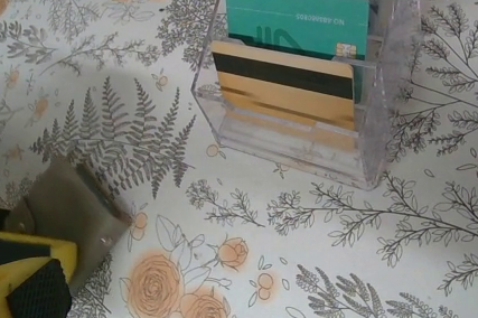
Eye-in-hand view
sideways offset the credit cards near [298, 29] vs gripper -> right by 1.3 cm
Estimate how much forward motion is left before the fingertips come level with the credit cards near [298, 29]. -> 15.9 cm
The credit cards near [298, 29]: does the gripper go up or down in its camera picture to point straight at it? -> up
